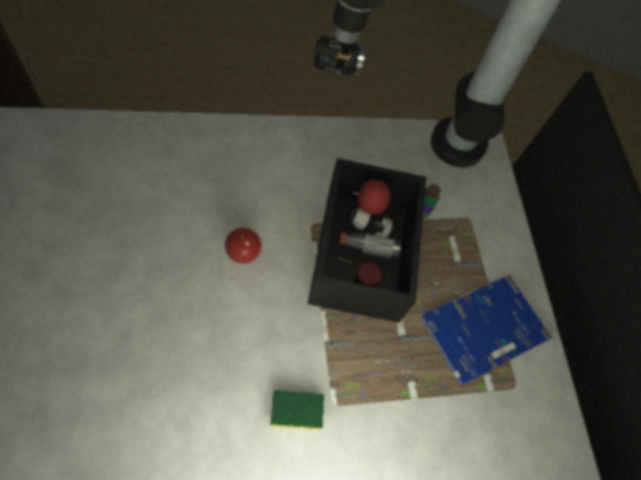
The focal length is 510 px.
**Depth reading at the book seen at (485, 328)?
Options: 248mm | 518mm | 1084mm**
1084mm

**the camera and point (71, 365) less than 600mm apart?
Options: Yes | No**
No

**How far is point (358, 298) to the book seen at (485, 328)?
Options: 300mm | 186mm**
300mm

**Taking depth into account, what's the distance between the bottle seen at (370, 245) and point (384, 286)?
Options: 62mm | 94mm**
94mm

**I need to know: is the jar seen at (331, 56) over 1500mm from the camera?
Options: No | Yes**
No

**What is the distance between the camera and the bottle seen at (370, 245)?
Options: 592mm | 1106mm**
1106mm

